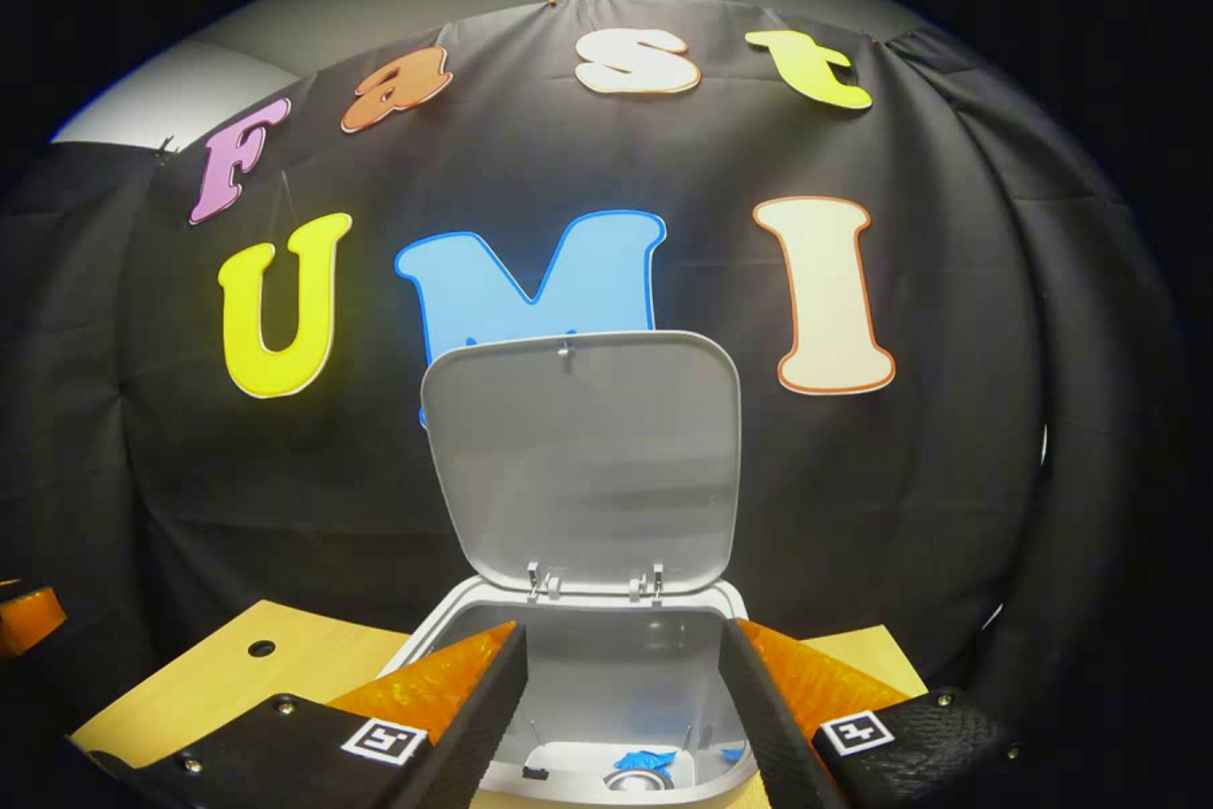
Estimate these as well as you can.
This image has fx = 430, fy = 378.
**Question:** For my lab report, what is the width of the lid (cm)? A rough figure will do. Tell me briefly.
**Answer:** roughly 20 cm

